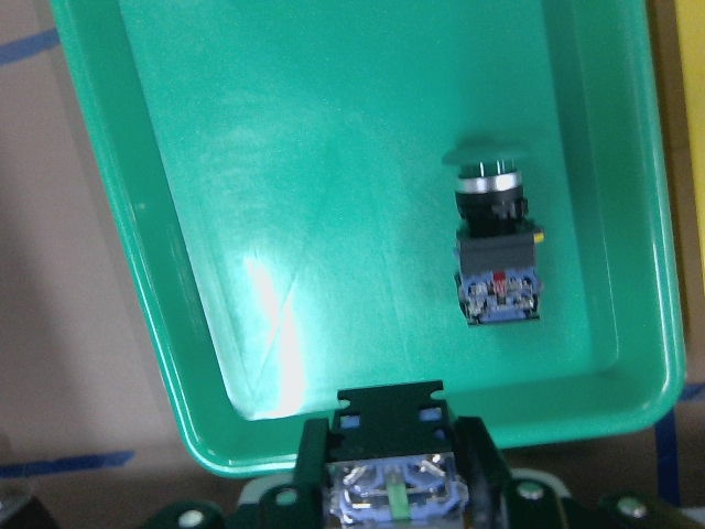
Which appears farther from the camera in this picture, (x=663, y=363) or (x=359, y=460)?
(x=663, y=363)

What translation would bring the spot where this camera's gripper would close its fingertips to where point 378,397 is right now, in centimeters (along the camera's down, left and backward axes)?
(-1.6, 0.4, -0.2)

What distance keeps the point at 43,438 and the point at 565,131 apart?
34.4 cm

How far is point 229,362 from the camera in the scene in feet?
0.933

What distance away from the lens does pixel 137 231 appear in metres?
0.251

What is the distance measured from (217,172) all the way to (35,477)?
23.4 centimetres

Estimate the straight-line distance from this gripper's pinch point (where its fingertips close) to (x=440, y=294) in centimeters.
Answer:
11.0

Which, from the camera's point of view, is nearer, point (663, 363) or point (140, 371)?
point (663, 363)

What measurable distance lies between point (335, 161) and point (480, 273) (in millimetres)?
89

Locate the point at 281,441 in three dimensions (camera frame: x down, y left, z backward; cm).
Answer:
(9.8, 4.1, -28.4)

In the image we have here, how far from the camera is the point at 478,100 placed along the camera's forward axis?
0.772ft

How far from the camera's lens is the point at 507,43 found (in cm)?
22.9

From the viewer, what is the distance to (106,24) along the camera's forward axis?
24.5 cm

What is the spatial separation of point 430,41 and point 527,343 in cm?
15.2

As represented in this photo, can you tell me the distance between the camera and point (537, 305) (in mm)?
226

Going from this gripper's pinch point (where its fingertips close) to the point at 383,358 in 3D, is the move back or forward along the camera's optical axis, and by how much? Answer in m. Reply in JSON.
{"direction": "forward", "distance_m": 0.109}

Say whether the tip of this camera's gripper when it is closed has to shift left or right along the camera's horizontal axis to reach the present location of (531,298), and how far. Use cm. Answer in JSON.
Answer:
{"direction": "right", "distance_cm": 6.6}

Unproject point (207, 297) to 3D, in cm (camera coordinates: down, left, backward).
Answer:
(1.8, 8.0, -27.8)

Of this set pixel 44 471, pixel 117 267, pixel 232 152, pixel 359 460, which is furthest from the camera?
pixel 44 471

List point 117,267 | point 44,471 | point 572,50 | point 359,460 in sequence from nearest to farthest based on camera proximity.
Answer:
point 359,460
point 572,50
point 117,267
point 44,471

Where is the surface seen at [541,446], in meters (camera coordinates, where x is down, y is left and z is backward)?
(0.096, -0.098, -0.269)

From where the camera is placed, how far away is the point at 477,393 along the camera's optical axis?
26.5 cm

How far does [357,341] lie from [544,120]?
0.140m

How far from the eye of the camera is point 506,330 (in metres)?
0.256

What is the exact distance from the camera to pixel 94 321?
292 millimetres

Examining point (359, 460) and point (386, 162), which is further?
point (386, 162)

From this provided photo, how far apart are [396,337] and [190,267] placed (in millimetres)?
116
